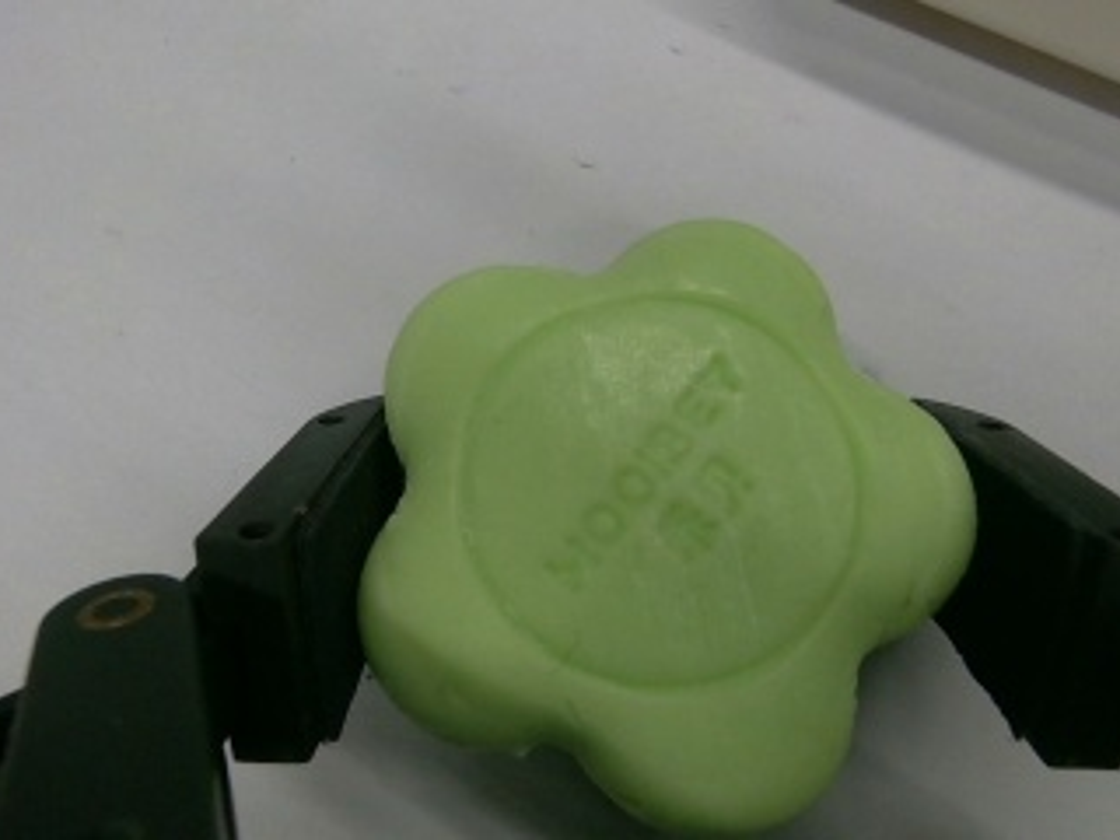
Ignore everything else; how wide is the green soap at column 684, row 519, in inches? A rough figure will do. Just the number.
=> 2
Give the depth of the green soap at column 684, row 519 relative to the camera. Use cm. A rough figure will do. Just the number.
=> 7
